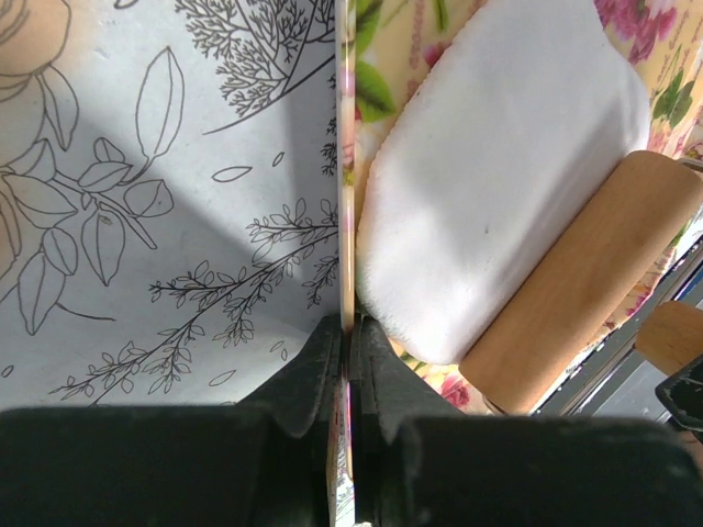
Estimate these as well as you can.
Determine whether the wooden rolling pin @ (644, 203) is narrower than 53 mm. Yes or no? Yes
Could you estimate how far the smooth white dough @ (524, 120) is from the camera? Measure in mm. About 138 mm
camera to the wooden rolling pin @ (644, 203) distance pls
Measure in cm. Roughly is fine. About 17 cm
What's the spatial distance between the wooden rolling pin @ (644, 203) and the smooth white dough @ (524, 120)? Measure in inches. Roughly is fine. About 3 in
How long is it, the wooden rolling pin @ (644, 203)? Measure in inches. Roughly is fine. About 4 in
